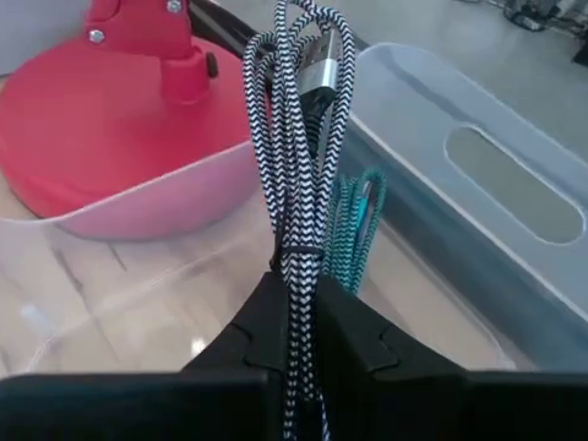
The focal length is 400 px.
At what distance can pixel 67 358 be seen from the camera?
0.499ft

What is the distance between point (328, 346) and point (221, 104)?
0.558ft

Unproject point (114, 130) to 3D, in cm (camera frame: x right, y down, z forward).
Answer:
(-9.1, -4.6, 19.6)

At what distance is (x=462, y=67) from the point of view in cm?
218.4

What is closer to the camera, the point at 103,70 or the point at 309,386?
the point at 309,386

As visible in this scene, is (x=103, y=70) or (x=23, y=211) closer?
(x=23, y=211)

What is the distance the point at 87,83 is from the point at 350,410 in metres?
0.218

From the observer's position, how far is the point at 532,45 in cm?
242.4

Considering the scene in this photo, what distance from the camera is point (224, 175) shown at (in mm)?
192

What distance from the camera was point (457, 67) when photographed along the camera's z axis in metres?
2.179

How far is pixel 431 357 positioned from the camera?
0.065 meters

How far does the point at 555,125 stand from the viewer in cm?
198.1

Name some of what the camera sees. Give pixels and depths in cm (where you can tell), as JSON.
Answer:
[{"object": "teal cable", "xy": [357, 227]}, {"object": "coil", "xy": [289, 263], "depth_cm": 9.9}, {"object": "silver plug", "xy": [319, 74], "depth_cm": 11.5}]

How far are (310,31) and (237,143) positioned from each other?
0.086 meters

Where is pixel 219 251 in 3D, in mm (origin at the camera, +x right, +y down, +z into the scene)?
(-35, 15, 188)

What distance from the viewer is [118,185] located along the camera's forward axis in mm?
177

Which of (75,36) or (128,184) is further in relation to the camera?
(75,36)

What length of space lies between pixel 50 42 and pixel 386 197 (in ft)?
0.746
